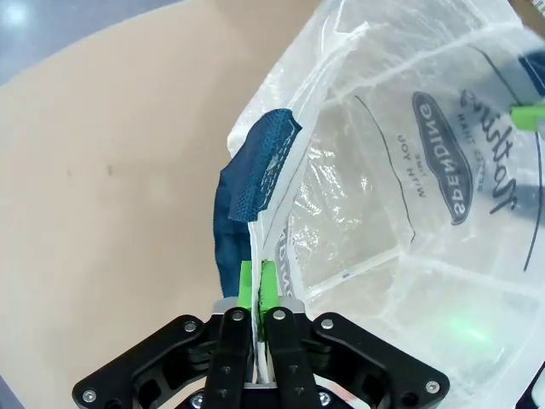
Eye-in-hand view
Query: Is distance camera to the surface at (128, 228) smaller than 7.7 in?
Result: No.
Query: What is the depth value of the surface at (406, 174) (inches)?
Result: The distance from the camera to the surface at (406, 174) is 10.2 in.
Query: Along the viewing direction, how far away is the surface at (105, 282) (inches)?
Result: From the viewpoint of this photo, the surface at (105, 282) is 13.7 in away.
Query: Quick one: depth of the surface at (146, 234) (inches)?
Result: Relative to the camera, the surface at (146, 234) sits at a depth of 14.1 in.
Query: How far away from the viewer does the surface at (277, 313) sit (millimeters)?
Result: From where the picture was taken, the surface at (277, 313) is about 110 mm away.
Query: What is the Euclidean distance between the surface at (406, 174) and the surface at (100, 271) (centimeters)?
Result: Measured in 3D, the distance from the surface at (406, 174) to the surface at (100, 271) is 37.0 cm.
